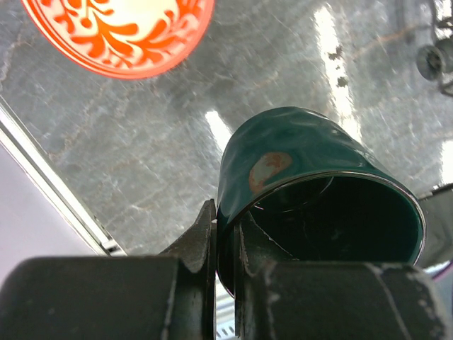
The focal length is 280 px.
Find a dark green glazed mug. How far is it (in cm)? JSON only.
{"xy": [313, 189], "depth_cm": 18.5}
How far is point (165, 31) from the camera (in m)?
0.20
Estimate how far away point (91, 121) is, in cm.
25.4
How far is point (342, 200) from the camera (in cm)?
16.9
